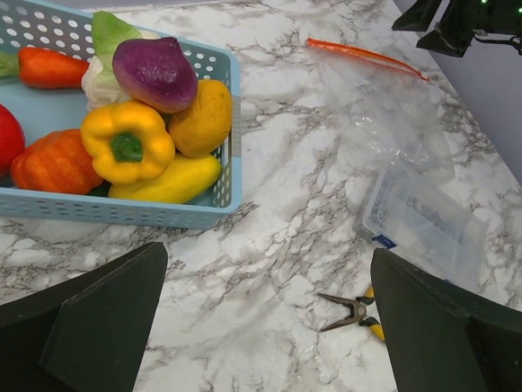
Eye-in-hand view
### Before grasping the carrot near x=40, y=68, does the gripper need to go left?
yes

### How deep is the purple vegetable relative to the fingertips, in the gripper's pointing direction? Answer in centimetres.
19.7 cm.

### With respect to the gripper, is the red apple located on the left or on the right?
That's left.

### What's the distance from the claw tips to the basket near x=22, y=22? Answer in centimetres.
I estimate 39.9 cm.

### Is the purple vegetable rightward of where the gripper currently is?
no

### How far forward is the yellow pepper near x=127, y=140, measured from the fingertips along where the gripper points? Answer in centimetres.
16.0 cm ahead.

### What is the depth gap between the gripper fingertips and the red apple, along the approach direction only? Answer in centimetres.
Around 17.1 cm to go.

